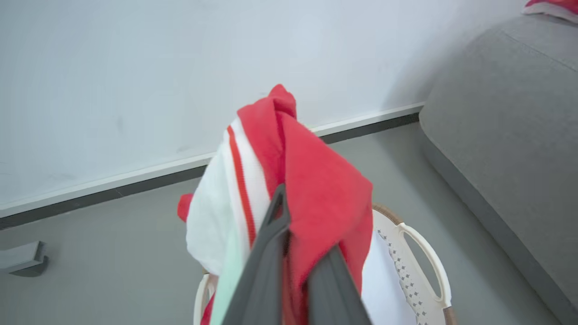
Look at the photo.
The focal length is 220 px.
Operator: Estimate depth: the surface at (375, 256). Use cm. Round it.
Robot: About 37 centimeters from the camera.
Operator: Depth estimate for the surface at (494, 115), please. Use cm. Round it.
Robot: 35 centimeters, roughly.
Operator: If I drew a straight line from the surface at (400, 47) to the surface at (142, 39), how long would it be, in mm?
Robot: About 492 millimeters, straight-line.
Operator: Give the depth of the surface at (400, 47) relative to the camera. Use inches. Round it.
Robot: About 18 inches from the camera.
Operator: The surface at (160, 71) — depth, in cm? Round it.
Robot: The surface at (160, 71) sits about 37 centimeters away.
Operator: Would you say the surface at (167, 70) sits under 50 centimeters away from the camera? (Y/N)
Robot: Y
